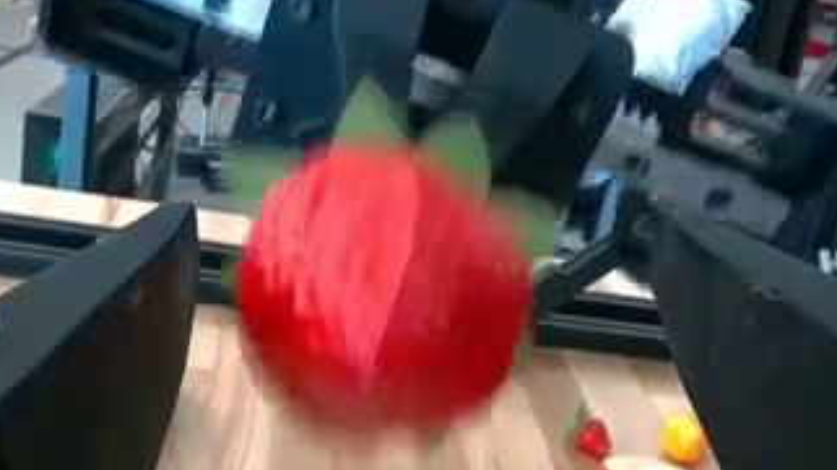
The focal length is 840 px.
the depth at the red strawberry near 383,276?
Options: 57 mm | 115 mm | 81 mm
81 mm
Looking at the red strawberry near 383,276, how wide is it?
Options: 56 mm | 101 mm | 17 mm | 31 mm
31 mm
